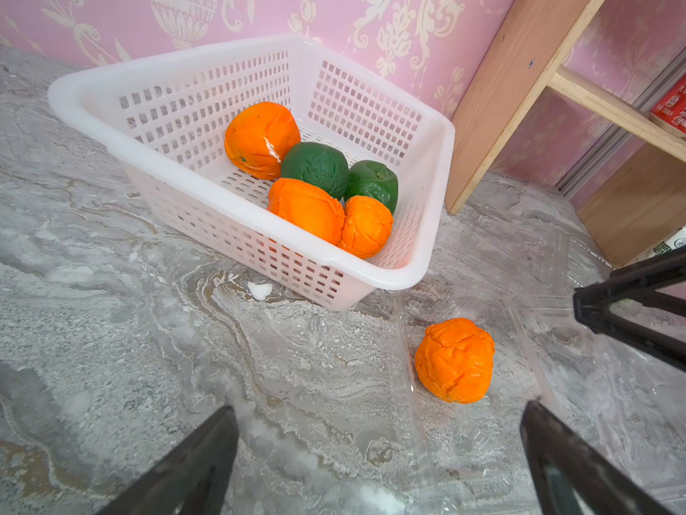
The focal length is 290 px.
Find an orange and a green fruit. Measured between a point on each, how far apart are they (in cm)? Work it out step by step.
Orange: pixel (457, 349), depth ≈ 23.0 cm
Green fruit: pixel (314, 163), depth ≈ 28.8 cm
Difference across the image ≈ 20.1 cm
Depth difference = 28.8 - 23.0 = 5.8 cm
Straight-line distance = sqrt(difference across the image^2 + depth difference^2) = sqrt(20.1^2 + 5.8^2) = 20.9 cm
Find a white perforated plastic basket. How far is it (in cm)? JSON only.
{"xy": [157, 106], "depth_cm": 23.8}
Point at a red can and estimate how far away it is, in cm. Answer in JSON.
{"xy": [677, 113], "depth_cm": 41.6}
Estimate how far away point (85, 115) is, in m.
0.171
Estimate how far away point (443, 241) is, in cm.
41.9
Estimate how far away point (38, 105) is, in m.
0.296
